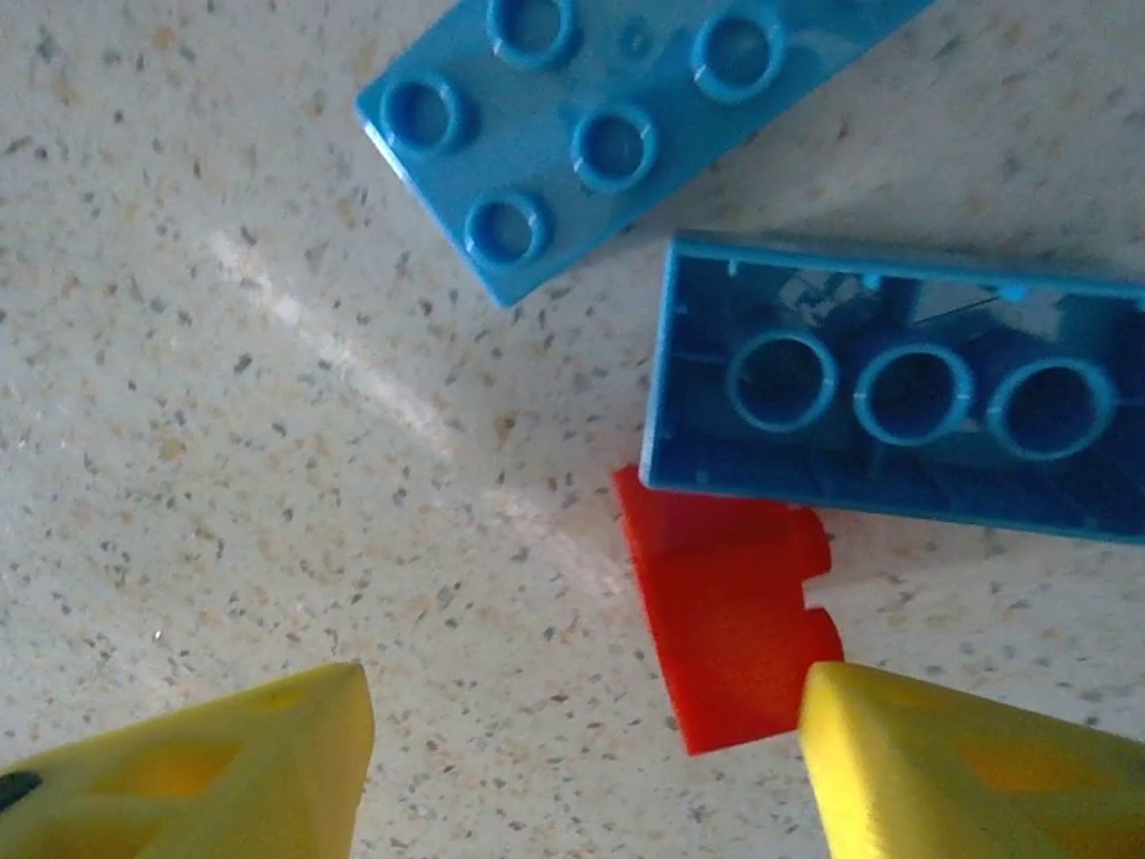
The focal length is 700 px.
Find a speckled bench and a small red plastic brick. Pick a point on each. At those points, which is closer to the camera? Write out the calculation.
Speckled bench: at (215, 448), depth ≈ 12.8 cm
Small red plastic brick: at (734, 618), depth ≈ 9.1 cm
Depths: 9.1 < 12.8
Closer: small red plastic brick
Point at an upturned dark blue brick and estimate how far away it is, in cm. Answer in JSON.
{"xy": [895, 385], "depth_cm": 9.1}
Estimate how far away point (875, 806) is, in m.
0.07
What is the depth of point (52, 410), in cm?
13.0
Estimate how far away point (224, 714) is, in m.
0.07
